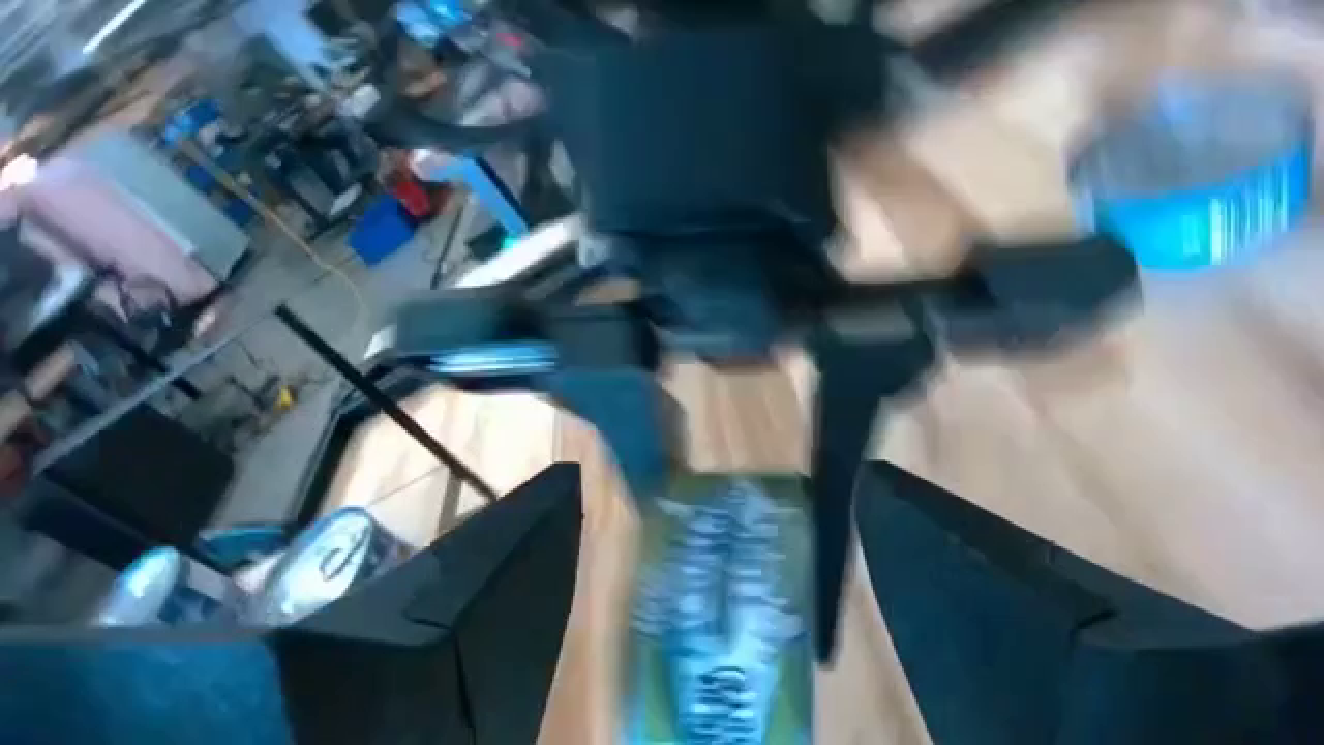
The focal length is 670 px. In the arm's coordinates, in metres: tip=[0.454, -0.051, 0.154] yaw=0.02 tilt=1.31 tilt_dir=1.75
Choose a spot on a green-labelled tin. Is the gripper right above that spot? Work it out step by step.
Green-labelled tin: at (718, 659)
Where the gripper would land: (781, 562)
Offset right in the picture ≈ -0.013 m
Offset up in the picture ≈ -0.016 m
Picture right, in the arm's axes = (cos(yaw), sin(yaw)) = (cos(0.02), sin(0.02)) = (1.000, 0.020)
Picture up, in the arm's axes = (-sin(yaw), cos(yaw)) = (-0.020, 1.000)
Move = offset right × picture right + offset up × picture up = -0.013 × (1.000, 0.020) + (-0.016) × (-0.020, 1.000) = (-0.013, -0.016) m
Target = tip + move = (0.454, -0.051) + (-0.013, -0.016) = (0.441, -0.067) m
Length of the move = √((-0.013)² + (-0.016)²) = 0.021 m
Lined up (within 0.02 m)? 0.021 ≥ 0.02, so no
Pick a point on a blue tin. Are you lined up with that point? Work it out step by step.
Blue tin: at (1192, 172)
Where the gripper would land: (781, 562)
Offset right in the picture ≈ 0.169 m
Offset up in the picture ≈ 0.195 m
Picture right, in the arm's axes = (cos(yaw), sin(yaw)) = (cos(0.02), sin(0.02)) = (1.000, 0.020)
Picture up, in the arm's axes = (-sin(yaw), cos(yaw)) = (-0.020, 1.000)
Move = offset right × picture right + offset up × picture up = 0.169 × (1.000, 0.020) + 0.195 × (-0.020, 1.000) = (0.165, 0.198) m
Target = tip + move = (0.454, -0.051) + (0.165, 0.198) = (0.619, 0.147) m
Length of the move = √(0.165² + 0.198²) = 0.258 m
Lined up (within 0.02 m)? 0.258 ≥ 0.02, so no
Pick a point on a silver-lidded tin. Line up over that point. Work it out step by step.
Silver-lidded tin: at (346, 549)
Where the gripper would land: (781, 562)
Offset right in the picture ≈ -0.249 m
Offset up in the picture ≈ 0.142 m
Picture right, in the arm's axes = (cos(yaw), sin(yaw)) = (cos(0.02), sin(0.02)) = (1.000, 0.020)
Picture up, in the arm's axes = (-sin(yaw), cos(yaw)) = (-0.020, 1.000)
Move = offset right × picture right + offset up × picture up = -0.249 × (1.000, 0.020) + 0.142 × (-0.020, 1.000) = (-0.252, 0.137) m
Target = tip + move = (0.454, -0.051) + (-0.252, 0.137) = (0.202, 0.086) m
Length of the move = √((-0.252)² + 0.137²) = 0.287 m
Lined up before the move (within 0.02 m)? 0.287 ≥ 0.02, so no
